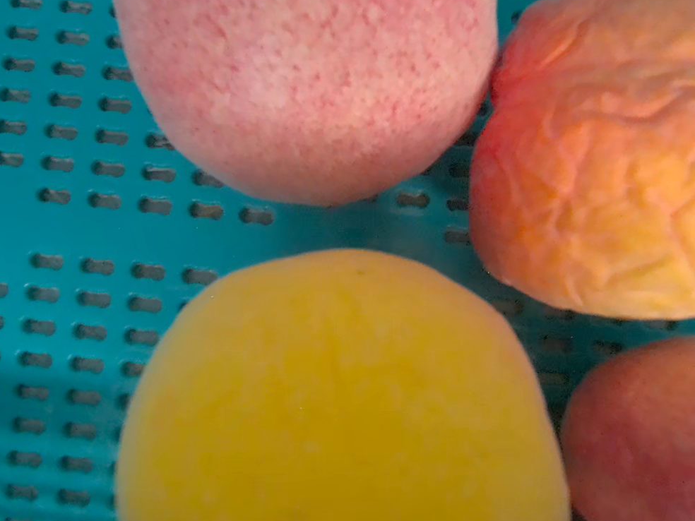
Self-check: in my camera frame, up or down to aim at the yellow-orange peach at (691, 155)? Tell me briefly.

In the picture, up.

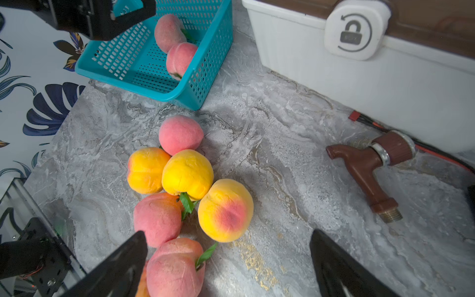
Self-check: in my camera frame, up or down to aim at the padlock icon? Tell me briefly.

In the picture, up.

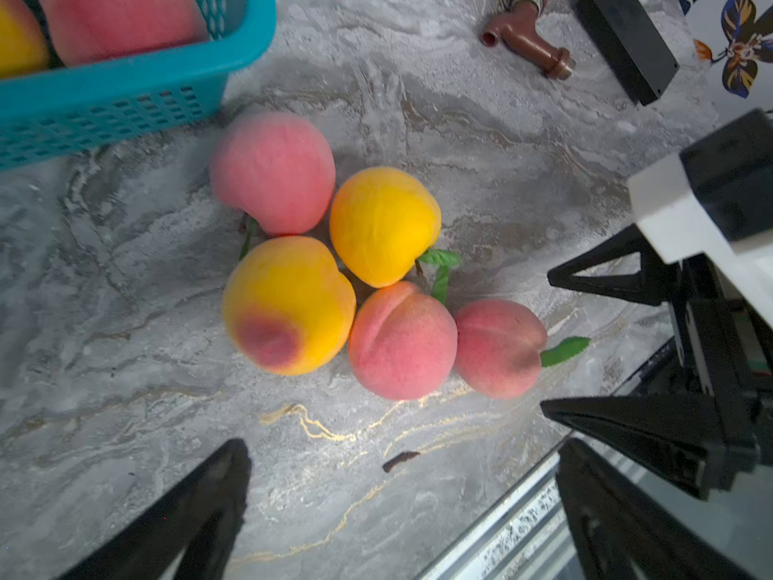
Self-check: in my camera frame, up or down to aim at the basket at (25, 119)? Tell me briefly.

In the picture, up.

